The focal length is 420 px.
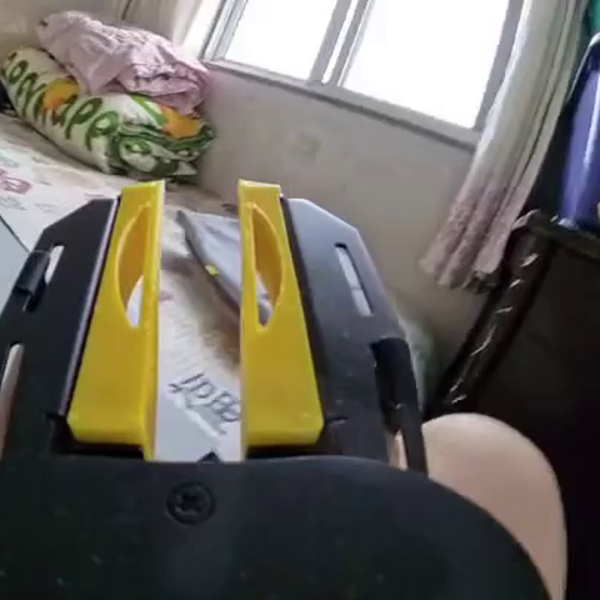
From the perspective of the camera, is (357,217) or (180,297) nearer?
(180,297)

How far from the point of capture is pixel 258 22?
224.0 cm

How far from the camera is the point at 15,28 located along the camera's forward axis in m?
1.858

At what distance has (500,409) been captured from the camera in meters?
0.864

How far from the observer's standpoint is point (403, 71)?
1936 millimetres

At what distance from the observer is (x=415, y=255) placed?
1.716 m

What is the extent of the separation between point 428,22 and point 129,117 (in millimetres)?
1615

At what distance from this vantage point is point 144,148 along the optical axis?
5.583ft

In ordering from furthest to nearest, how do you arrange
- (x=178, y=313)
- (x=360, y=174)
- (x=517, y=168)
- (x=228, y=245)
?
(x=360, y=174), (x=517, y=168), (x=228, y=245), (x=178, y=313)

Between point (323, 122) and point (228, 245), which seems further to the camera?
point (323, 122)

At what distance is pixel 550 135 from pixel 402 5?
124.3cm

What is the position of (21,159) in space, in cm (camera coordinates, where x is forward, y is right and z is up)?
(115.2, -95.2, 44.4)

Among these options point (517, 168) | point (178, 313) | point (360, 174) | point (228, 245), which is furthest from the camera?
point (360, 174)

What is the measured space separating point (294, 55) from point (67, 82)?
1.320 m

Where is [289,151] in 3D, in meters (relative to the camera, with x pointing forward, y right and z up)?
(1.923, -0.037, 0.704)

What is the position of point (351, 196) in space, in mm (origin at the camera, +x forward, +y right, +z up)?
(1824, 238, 448)

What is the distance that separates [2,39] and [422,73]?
262.2 centimetres

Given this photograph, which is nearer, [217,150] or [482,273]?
[482,273]

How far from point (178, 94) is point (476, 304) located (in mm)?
1666

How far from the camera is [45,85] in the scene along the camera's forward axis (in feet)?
5.218

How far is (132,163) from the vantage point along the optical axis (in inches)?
66.65

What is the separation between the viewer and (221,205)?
1985 millimetres

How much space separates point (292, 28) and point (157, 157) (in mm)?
1200
